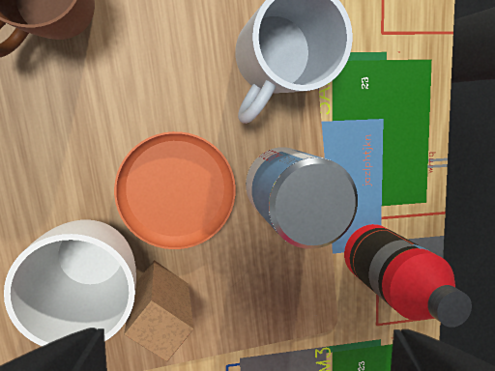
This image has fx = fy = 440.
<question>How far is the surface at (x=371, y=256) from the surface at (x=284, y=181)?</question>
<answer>Approx. 14.5 centimetres</answer>
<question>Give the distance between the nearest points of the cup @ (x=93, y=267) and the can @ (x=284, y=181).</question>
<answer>Approx. 11.6 centimetres</answer>
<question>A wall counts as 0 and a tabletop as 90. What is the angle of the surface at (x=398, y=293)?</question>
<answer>Approx. 32 deg</answer>
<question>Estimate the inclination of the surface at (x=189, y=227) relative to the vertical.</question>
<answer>Approx. 90 deg</answer>
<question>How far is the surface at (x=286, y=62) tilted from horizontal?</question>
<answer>Approx. 0 deg</answer>
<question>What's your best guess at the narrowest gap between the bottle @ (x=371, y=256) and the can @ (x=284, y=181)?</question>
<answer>Approx. 6.4 centimetres</answer>
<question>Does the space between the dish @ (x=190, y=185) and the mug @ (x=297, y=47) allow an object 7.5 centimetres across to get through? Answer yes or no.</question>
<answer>No</answer>
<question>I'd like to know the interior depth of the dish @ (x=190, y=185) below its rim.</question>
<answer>Approx. 1.3 centimetres</answer>
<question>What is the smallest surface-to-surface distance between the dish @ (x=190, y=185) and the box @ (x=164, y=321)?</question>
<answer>Approx. 1.9 centimetres</answer>
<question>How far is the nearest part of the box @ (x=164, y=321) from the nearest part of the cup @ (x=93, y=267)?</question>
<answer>Approx. 0.5 centimetres</answer>
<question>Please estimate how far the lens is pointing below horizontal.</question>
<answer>Approx. 76 deg</answer>
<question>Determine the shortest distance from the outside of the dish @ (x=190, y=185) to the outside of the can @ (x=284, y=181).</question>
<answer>Approx. 1.2 centimetres</answer>
